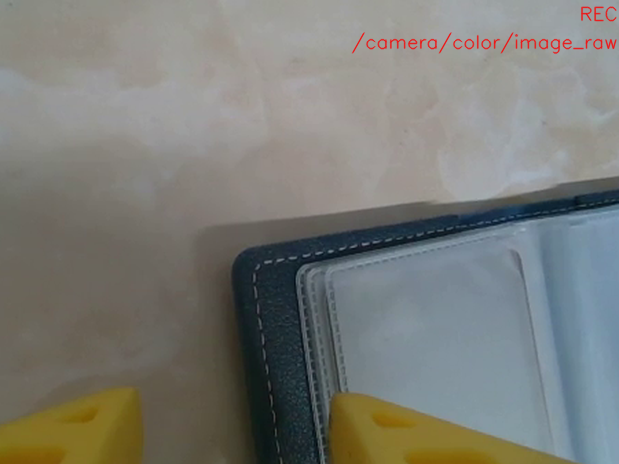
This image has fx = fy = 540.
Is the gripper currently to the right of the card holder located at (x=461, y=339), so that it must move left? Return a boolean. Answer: false
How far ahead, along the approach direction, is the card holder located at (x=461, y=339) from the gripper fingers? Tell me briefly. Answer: Something like 1 inch.
